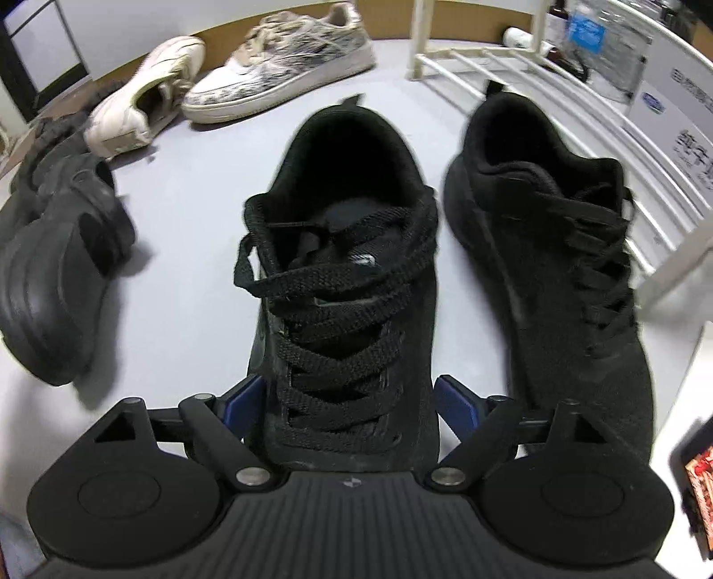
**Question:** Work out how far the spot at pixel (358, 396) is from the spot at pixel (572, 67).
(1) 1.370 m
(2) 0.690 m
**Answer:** 2

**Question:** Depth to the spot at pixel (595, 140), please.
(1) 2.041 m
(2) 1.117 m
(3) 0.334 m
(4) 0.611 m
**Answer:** 3

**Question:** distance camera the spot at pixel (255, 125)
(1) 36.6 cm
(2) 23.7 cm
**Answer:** 1

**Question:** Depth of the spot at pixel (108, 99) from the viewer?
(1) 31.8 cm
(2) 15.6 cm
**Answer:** 1

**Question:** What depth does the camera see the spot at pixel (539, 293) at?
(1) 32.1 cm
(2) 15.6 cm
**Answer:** 2

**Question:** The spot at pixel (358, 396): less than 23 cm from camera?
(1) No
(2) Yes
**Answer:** 2

